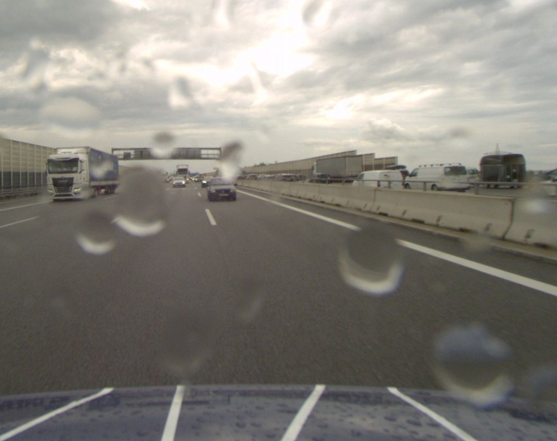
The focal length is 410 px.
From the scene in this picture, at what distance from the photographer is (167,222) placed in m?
14.2

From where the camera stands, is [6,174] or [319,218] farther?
[6,174]

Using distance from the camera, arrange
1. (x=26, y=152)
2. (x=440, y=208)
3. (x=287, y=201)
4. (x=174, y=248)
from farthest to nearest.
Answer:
(x=26, y=152), (x=287, y=201), (x=440, y=208), (x=174, y=248)

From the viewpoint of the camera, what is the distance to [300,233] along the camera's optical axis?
38.4 ft

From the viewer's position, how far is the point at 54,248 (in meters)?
9.19

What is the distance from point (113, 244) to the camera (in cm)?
982

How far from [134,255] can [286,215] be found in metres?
8.32

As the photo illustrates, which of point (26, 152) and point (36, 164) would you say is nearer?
point (26, 152)

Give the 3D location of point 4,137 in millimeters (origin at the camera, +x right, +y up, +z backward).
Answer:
(-24417, 7179, -31670)

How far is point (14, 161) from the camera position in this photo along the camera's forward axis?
34298mm

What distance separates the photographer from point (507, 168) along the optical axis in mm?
35468

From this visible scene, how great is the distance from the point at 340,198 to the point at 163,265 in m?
11.6

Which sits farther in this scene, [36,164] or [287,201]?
[36,164]

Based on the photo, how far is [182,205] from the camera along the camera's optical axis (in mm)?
21678

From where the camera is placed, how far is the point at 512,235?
30.0 feet

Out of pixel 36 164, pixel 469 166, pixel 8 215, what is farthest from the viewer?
pixel 36 164

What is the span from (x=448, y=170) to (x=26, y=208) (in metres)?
26.3

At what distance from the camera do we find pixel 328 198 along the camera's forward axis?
1955cm

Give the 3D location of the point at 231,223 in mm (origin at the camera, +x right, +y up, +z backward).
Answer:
(-1687, -106, -13831)

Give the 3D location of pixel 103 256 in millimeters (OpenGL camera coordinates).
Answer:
(-3796, -799, -8348)

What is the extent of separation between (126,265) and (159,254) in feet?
3.74

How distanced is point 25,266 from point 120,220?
7.78 metres

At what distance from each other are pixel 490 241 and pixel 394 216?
3987 mm
